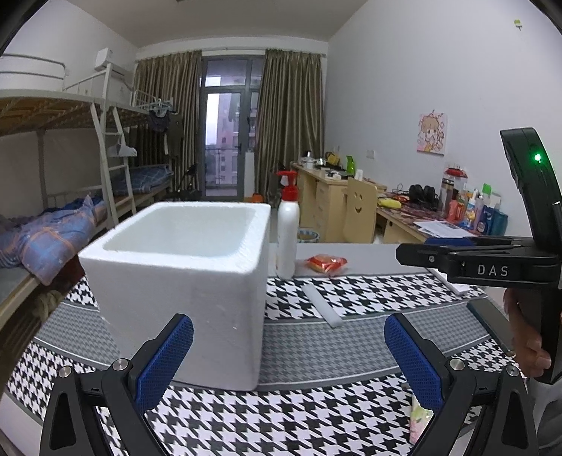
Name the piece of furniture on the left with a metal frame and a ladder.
It is a bunk bed.
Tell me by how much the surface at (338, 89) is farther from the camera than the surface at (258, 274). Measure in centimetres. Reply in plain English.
The additional distance from the camera to the surface at (338, 89), beyond the surface at (258, 274), is 275.5 cm.
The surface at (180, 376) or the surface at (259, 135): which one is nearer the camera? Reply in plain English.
Weighing the surface at (180, 376) against the surface at (259, 135) for camera distance, the nearer is the surface at (180, 376).
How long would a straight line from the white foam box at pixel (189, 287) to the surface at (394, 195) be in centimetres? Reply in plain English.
The 3D distance between the white foam box at pixel (189, 287) and the surface at (394, 195) comes to 147.8 cm.
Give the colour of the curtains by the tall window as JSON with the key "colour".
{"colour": "brown"}
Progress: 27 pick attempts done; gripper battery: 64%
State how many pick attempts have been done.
27 pick attempts
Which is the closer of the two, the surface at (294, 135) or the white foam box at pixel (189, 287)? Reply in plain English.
Comparing the surface at (294, 135) with the white foam box at pixel (189, 287), the nearer to the camera is the white foam box at pixel (189, 287).
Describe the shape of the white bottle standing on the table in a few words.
Tall and cylindrical
